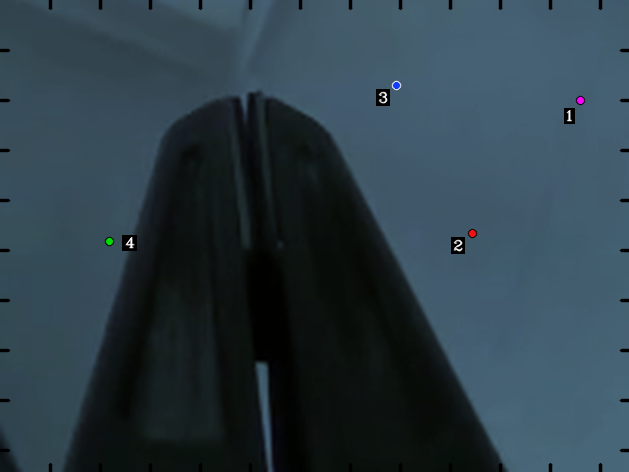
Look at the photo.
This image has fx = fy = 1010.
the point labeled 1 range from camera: 40 in
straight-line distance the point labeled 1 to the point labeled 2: 7 in
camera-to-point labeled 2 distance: 40 in
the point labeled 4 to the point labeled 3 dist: 13 in
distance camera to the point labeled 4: 38 in
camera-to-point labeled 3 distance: 40 in
